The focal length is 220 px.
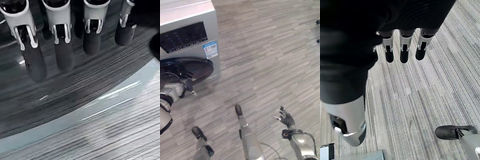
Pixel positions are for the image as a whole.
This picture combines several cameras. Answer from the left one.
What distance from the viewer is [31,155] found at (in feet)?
1.536

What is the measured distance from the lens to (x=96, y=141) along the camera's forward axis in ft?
1.580

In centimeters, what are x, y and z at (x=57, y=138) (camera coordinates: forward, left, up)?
(48.2, 5.0, -13.0)

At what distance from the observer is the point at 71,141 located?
1.574 feet

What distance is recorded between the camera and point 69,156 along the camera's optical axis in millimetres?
469

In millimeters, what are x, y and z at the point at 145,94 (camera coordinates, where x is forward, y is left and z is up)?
(521, -159, -36)

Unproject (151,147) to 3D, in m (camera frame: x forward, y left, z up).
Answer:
(0.480, -0.160, -0.149)

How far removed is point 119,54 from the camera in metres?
0.271

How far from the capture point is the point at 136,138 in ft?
1.593

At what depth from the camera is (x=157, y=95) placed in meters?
0.523

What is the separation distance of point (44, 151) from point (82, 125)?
10.2 cm

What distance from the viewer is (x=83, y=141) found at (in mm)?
481

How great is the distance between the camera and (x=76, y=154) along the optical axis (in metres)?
0.471
